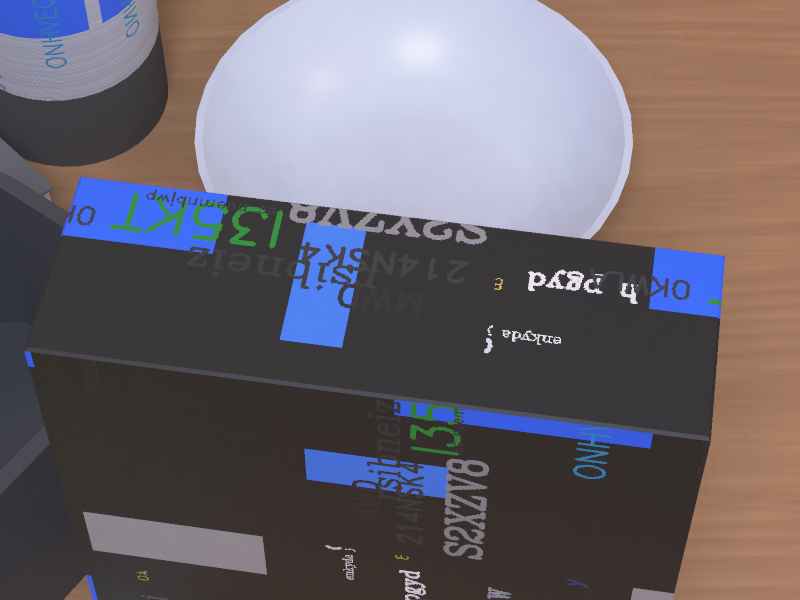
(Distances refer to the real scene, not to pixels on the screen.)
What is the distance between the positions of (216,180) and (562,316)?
0.277 metres

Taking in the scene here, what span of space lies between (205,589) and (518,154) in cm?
27.2

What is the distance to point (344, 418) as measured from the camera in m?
0.500

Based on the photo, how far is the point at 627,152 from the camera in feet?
2.470

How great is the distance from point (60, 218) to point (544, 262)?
0.221 m

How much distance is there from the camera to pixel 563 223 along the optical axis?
761mm

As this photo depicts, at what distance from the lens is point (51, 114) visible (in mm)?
773

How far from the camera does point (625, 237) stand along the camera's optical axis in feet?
2.552

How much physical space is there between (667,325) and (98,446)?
0.154m

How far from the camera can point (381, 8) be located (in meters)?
0.810

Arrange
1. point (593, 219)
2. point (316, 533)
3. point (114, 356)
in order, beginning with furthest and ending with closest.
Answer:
1. point (593, 219)
2. point (316, 533)
3. point (114, 356)

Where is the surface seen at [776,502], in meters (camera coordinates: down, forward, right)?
(0.072, 0.709, 0.134)

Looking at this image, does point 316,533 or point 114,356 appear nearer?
point 114,356

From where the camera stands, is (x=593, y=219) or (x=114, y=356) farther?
(x=593, y=219)

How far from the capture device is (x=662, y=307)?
50.4cm

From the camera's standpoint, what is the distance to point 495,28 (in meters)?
0.807

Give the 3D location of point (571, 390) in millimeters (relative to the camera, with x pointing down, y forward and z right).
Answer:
(22, 490, 42)
